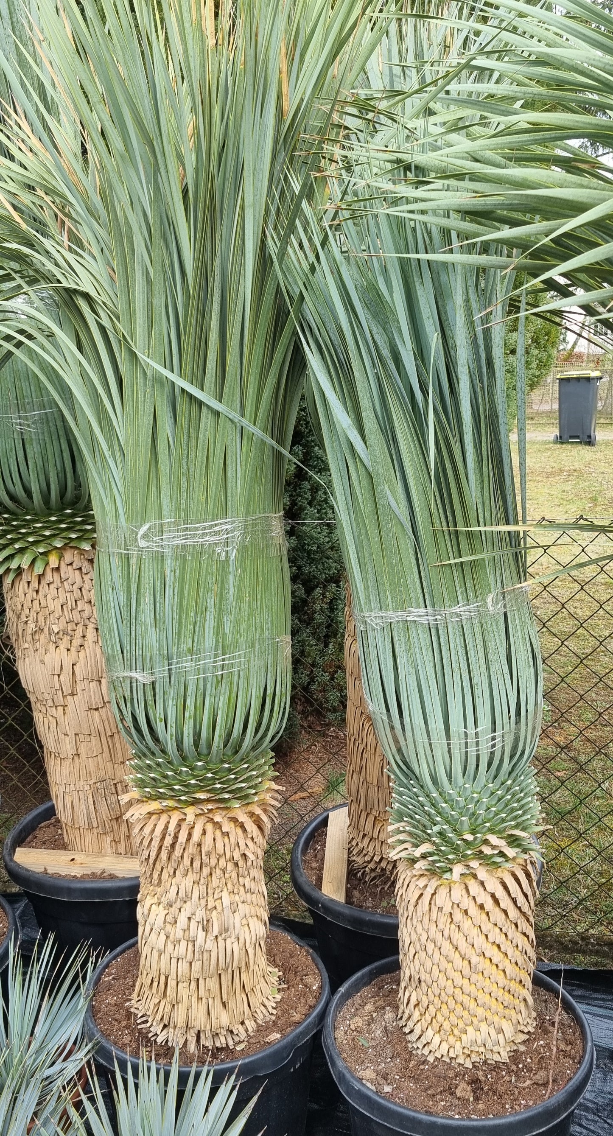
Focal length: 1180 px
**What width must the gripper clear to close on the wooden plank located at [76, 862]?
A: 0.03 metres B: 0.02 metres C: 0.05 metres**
C

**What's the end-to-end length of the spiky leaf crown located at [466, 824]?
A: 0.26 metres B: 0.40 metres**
A

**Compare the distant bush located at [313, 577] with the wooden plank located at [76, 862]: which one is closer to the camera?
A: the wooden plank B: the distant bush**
A

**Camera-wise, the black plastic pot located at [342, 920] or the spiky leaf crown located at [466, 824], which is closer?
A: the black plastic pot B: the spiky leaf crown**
B

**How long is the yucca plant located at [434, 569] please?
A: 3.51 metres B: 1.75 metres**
B

